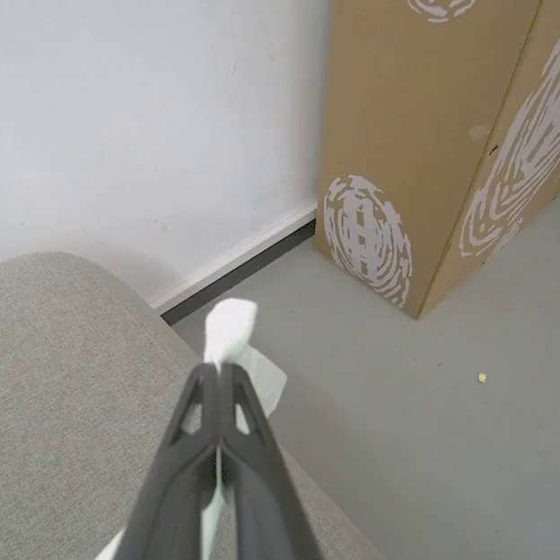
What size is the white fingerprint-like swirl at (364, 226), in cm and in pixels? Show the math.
Physical size: about 21.2 cm
Opposite edges: (352, 174), (382, 295)
Size in pixels = sqrt((382 - 352)^2 + (295 - 174)^2) = 125 px
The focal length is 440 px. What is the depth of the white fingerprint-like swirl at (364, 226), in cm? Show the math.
Depth = focal length * physical size / size in pixels = 440 * 21.2 / 125 = 74.6 cm
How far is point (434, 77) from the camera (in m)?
0.49
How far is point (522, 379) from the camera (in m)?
0.64
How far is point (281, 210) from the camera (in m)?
0.81
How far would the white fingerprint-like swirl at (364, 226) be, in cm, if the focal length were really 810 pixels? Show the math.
Depth = focal length * physical size / size in pixels = 810 * 21.2 / 125 = 137.4 cm
